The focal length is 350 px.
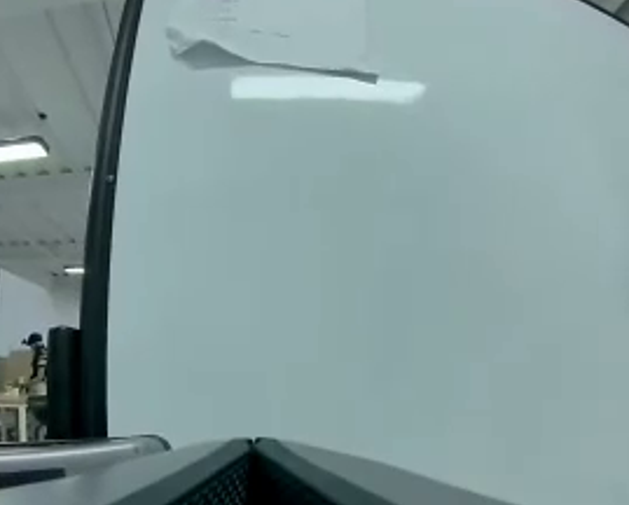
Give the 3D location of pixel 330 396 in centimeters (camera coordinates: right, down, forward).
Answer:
(1.3, 9.7, 22.8)

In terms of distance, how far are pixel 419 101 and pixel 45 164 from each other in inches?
112.74

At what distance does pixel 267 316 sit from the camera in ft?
0.763

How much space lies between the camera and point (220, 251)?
0.237 m

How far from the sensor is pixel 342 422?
22.5 centimetres

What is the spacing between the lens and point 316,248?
9.96 inches

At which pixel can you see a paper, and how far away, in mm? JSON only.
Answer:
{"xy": [267, 29], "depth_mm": 304}

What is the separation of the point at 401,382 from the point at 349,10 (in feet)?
1.167

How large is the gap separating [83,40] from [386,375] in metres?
1.975

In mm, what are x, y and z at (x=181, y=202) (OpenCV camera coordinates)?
(-94, -37, 240)

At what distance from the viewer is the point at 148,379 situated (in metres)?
0.203

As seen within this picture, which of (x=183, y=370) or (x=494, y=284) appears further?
(x=494, y=284)

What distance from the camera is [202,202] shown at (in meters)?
0.243

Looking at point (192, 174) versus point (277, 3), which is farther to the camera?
point (277, 3)

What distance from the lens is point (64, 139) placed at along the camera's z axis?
1990mm

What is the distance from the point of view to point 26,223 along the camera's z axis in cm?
264.1

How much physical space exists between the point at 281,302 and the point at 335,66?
218mm

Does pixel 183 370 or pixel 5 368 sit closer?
pixel 183 370
